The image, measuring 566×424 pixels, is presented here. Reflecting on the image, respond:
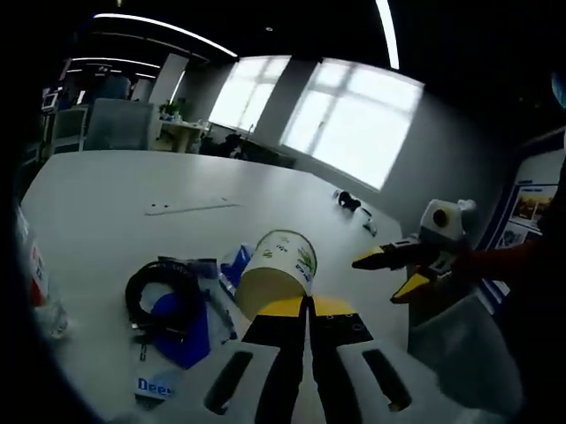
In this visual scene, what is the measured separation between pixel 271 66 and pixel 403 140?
2.842 m

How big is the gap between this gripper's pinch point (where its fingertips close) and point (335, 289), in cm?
27.3

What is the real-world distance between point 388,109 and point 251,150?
2101mm

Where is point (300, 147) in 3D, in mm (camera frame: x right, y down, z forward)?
(-12, -1055, 2710)

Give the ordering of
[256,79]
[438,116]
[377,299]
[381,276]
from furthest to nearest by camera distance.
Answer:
[256,79], [438,116], [381,276], [377,299]

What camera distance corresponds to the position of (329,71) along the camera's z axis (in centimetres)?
230.4

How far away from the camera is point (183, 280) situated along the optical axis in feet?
0.690

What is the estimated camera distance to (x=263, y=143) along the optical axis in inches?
114.63

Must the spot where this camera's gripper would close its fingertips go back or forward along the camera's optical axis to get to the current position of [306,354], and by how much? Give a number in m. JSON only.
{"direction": "forward", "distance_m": 0.078}

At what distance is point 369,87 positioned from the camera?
2092mm

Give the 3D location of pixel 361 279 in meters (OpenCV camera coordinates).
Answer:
(0.153, 0.158, 0.442)

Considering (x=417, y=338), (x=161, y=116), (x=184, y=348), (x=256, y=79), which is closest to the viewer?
(x=184, y=348)

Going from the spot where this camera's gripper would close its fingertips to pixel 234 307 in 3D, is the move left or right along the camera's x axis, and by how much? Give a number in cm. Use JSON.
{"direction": "left", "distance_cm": 9.1}

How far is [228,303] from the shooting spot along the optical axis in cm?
23.2

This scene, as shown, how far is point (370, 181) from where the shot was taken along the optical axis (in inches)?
91.68

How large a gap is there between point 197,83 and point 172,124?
9.526ft

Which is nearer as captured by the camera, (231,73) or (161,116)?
(161,116)

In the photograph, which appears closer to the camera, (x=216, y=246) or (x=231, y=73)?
(x=216, y=246)

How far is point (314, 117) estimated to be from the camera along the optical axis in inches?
99.94

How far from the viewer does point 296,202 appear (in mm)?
813

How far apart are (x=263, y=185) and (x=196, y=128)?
108.17 inches

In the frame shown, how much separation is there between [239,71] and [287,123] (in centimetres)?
217.8

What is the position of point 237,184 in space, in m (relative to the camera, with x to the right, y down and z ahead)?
(-0.254, -0.133, 0.712)

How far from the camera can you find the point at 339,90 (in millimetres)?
2300

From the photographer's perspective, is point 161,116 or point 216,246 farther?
point 161,116

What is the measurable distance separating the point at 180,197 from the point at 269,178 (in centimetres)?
62.6

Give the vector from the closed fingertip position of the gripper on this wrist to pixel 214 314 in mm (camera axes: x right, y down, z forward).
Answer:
(-109, 74, 75)
